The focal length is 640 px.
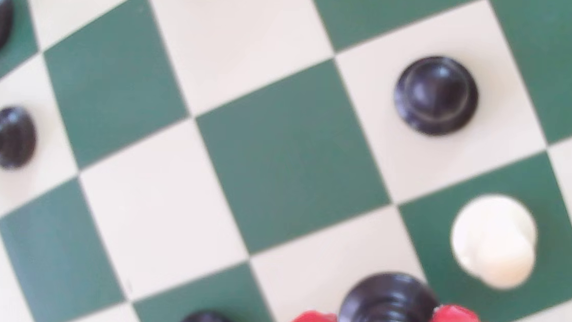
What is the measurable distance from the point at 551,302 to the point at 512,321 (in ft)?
0.03

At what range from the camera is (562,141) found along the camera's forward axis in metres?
0.13

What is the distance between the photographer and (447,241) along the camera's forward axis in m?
0.14

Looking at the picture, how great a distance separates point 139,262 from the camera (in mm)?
159

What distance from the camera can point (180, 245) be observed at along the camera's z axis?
15.5 cm

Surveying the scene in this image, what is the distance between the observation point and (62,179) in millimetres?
162

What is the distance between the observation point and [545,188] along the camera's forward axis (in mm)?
134

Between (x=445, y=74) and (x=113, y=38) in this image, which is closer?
(x=445, y=74)

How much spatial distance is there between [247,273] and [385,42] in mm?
63

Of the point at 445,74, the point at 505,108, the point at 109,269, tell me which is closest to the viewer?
the point at 445,74

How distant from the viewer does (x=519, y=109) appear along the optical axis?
134 millimetres

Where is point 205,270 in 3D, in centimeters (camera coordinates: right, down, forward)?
(-2.0, 2.7, 15.4)

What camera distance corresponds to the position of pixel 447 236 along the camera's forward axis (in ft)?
0.46

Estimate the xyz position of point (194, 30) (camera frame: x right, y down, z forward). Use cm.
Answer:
(-2.3, -3.2, 15.0)

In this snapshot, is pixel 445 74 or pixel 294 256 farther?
pixel 294 256

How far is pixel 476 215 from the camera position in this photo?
0.13 metres

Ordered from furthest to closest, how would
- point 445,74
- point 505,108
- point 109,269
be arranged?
point 109,269, point 505,108, point 445,74

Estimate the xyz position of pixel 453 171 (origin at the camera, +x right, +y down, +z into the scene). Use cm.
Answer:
(3.7, 0.2, 13.9)

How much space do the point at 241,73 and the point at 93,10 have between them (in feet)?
0.15

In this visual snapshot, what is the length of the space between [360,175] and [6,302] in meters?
0.12
